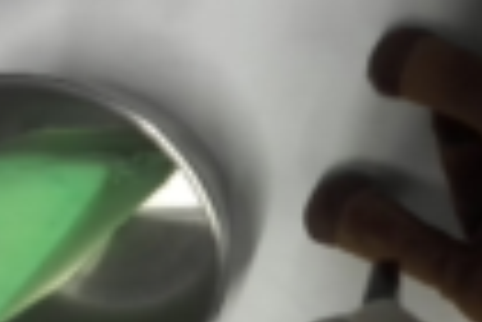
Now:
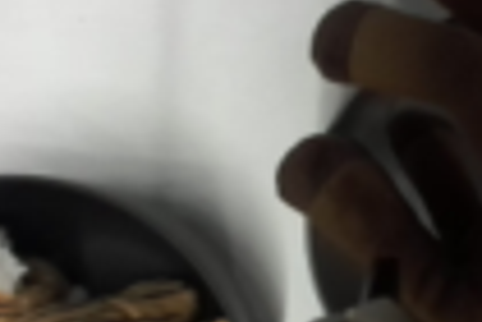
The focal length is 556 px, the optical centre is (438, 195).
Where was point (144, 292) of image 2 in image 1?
out of view
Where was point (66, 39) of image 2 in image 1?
out of view
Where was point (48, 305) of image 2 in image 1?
out of view
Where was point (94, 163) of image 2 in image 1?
out of view
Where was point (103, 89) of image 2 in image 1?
out of view
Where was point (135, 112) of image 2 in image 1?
out of view
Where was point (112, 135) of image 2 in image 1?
out of view
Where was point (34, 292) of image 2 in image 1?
out of view
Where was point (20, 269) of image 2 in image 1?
out of view
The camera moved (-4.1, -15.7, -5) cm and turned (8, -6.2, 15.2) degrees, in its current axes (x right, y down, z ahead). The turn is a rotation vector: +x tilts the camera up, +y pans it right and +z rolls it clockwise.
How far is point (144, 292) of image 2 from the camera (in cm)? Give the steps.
In image 1: out of view, so can't triangulate
Depth by eye ≈ 25.5 cm
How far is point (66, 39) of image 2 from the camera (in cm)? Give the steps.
In image 1: out of view, so can't triangulate
Depth by eye ≈ 25.7 cm
